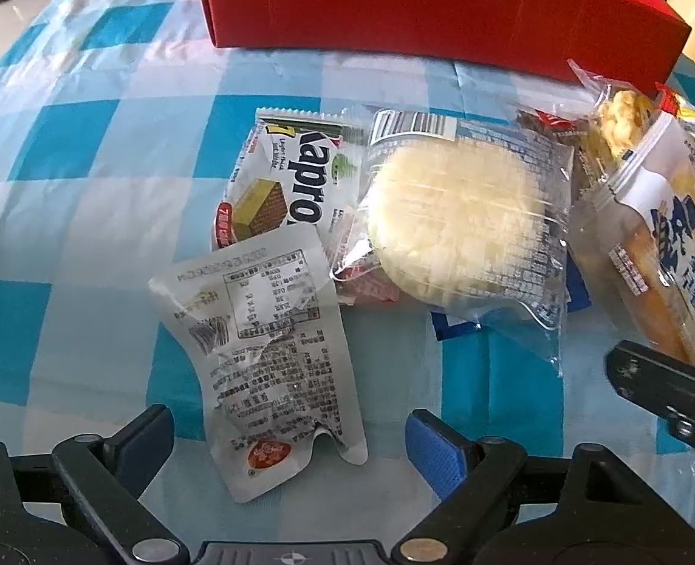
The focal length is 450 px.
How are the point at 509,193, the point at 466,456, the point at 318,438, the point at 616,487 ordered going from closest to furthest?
the point at 616,487 < the point at 466,456 < the point at 509,193 < the point at 318,438

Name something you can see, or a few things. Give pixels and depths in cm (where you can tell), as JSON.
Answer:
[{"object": "blue-and-white checked cloth", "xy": [63, 193], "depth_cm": 19.2}, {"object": "clear-wrapped round cake", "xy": [461, 217]}, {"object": "silvery pouch", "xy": [270, 351], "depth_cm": 15.1}, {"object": "Kapro wafer packet", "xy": [288, 187], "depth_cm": 17.7}, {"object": "long red cardboard box", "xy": [415, 5], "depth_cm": 20.8}]

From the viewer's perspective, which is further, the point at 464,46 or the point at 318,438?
the point at 464,46

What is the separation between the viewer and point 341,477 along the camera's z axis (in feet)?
0.505

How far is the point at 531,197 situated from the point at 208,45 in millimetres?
208

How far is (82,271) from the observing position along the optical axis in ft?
0.578

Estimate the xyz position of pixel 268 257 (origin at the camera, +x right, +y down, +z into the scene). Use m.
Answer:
(-0.028, -0.009, 0.163)

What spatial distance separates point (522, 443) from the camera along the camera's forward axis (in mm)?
162

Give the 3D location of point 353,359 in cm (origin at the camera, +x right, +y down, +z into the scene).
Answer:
(0.2, 2.9, 17.1)

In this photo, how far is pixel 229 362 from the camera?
0.149 m

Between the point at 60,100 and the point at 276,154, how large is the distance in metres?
0.156

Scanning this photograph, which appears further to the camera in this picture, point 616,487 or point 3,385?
point 3,385

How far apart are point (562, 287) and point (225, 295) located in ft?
0.380

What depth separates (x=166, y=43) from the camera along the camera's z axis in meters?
0.241

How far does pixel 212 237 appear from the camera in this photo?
0.555ft

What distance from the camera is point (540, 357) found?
0.577 feet

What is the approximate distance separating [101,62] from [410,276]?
23.8 centimetres

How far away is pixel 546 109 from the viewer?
0.767ft
